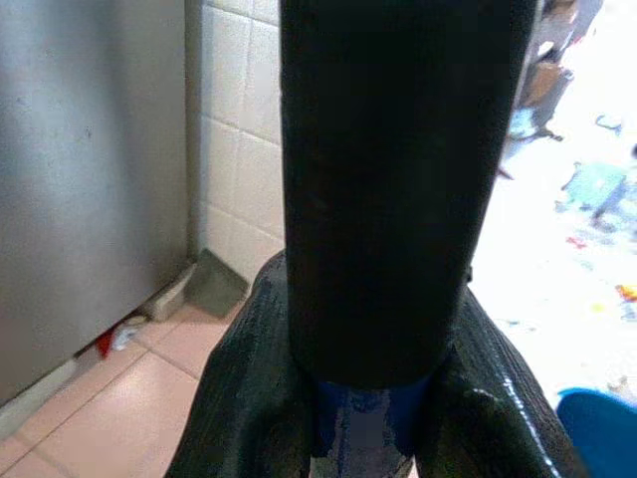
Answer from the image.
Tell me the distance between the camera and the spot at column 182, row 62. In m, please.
About 0.806 meters.
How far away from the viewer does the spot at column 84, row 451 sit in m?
About 0.770 meters.
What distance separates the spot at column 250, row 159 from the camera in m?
About 0.943 meters.
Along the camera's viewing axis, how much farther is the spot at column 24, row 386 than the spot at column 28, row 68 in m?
About 0.207 meters.
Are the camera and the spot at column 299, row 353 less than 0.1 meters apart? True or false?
True.
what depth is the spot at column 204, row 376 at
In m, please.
About 0.066 meters.
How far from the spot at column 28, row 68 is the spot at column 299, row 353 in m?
About 0.672 meters.
